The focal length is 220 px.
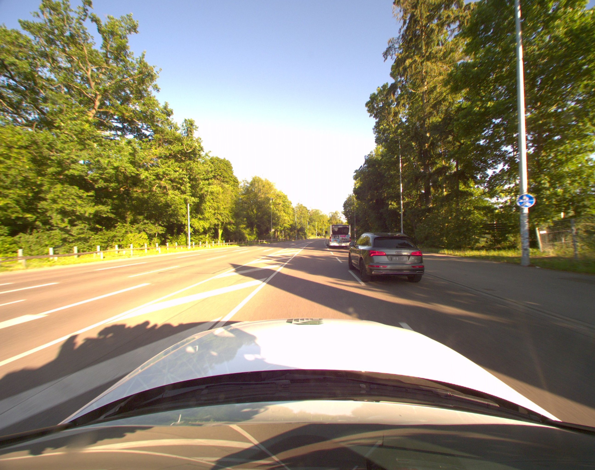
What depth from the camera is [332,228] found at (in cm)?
2620

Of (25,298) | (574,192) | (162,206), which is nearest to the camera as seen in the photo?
(25,298)

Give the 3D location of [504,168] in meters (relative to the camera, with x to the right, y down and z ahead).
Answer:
(13.47, -4.25, 14.77)

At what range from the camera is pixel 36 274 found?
10.2 metres

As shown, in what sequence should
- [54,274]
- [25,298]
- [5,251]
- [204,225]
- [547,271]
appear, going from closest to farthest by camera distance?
[25,298]
[547,271]
[54,274]
[5,251]
[204,225]

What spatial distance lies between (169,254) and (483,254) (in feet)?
82.6

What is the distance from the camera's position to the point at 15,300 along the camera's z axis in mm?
5531

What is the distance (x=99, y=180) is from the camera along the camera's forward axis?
20020 mm

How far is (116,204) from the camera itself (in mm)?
23142

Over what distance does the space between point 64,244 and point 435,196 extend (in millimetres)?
36543

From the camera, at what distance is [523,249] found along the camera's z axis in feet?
44.8

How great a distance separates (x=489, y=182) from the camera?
595 inches

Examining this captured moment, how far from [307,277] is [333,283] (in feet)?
4.38

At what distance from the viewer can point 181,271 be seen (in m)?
10.1

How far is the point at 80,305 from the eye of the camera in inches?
196

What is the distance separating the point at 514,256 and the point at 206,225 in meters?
33.5

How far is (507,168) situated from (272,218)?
56821mm

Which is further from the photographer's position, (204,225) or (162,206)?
(204,225)

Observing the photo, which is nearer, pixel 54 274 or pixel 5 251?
pixel 54 274

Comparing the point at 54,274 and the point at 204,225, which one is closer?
the point at 54,274

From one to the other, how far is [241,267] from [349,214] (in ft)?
236

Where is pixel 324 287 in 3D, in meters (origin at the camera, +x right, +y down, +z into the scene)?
(0.69, 1.60, 6.71)

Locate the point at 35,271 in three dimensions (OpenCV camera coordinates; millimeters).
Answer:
(-13589, 1911, 11382)
